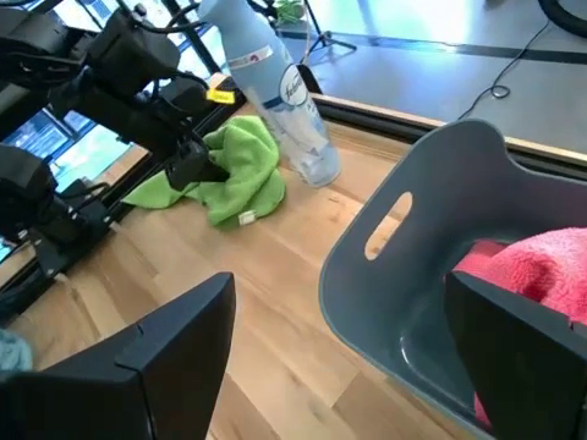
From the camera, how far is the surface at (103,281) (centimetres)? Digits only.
56.4
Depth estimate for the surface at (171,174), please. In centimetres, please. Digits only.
47.0
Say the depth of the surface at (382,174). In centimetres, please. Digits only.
45.5
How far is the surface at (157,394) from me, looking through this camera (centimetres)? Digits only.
6.4
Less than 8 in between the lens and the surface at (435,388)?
No
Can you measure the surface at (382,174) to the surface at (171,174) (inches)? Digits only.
9.7
